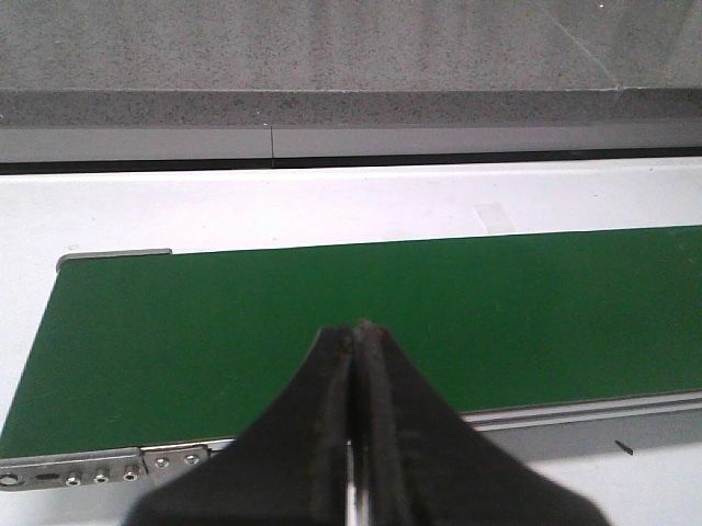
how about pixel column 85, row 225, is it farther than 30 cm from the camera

yes

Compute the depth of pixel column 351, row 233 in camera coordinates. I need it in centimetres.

52.8 cm

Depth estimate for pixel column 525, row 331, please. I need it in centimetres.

36.3 cm

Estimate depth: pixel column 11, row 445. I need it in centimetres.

28.6 cm

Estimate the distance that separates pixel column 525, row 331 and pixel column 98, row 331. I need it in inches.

11.0 in

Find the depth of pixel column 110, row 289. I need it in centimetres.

37.1 cm

